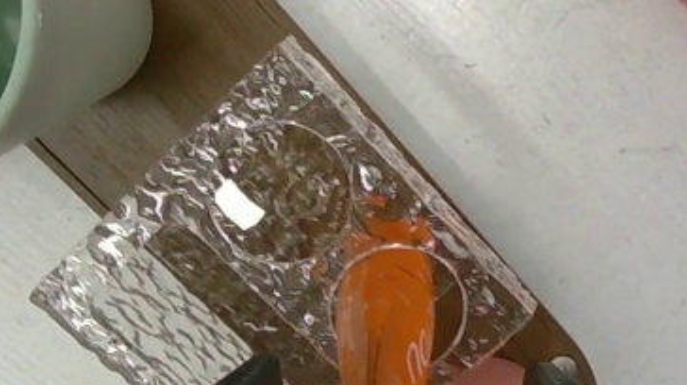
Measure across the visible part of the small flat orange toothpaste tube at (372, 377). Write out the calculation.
Physical size ~ 2.0 cm
Edge pixels: (342, 377), (429, 377)
Apparent size = 429 - 342 = 87 px
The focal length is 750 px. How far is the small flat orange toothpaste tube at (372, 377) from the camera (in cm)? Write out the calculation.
Depth = focal length * physical size / apparent size = 750 * 2.0 / 87 = 17.2 cm
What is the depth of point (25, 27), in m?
0.135
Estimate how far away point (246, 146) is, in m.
0.191
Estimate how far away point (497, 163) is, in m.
0.301
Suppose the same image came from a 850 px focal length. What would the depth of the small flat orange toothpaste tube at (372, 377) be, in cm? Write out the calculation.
Depth = focal length * physical size / apparent size = 850 * 2.0 / 87 = 19.5 cm
